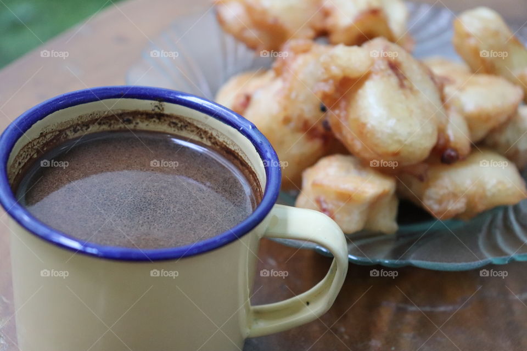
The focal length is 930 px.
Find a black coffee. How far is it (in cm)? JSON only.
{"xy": [137, 191], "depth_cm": 27.1}
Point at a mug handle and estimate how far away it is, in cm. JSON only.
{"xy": [317, 293], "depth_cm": 28.4}
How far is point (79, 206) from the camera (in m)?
0.261
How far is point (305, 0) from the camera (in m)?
0.396
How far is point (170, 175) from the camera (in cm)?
28.0
